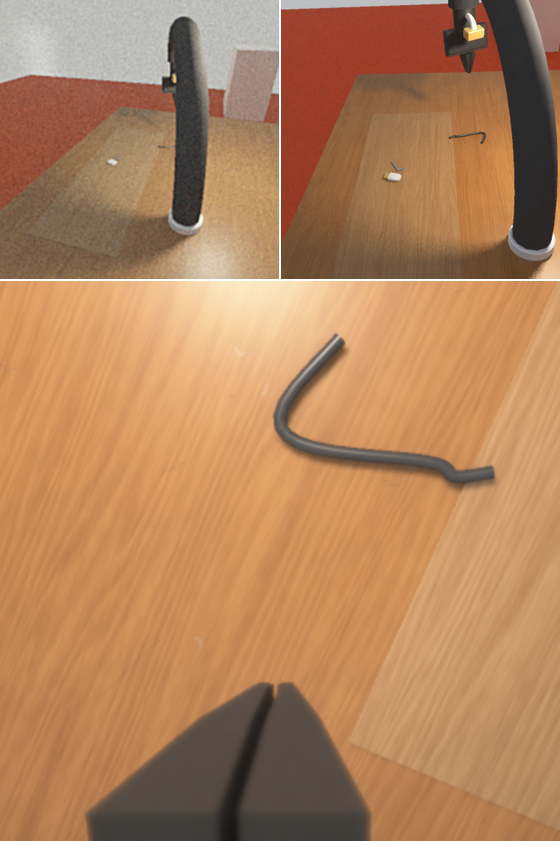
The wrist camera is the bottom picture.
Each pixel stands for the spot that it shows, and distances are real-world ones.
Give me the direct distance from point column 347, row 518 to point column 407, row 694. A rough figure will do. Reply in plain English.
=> The distance of point column 347, row 518 from point column 407, row 694 is about 9 cm.
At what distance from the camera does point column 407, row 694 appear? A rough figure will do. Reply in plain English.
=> Point column 407, row 694 is at a depth of 29 cm.
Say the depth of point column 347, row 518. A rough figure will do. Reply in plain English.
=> Point column 347, row 518 lies at roughly 28 cm from the camera.
